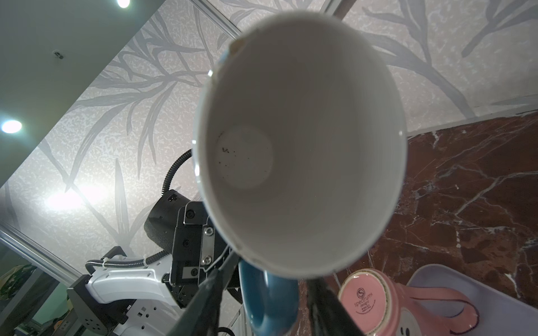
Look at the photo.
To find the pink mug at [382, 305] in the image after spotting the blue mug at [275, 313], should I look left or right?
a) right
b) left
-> a)
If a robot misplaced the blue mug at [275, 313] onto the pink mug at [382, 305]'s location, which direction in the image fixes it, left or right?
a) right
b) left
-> b)
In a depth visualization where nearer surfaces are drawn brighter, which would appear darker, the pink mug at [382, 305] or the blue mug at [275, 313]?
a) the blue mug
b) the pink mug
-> b)
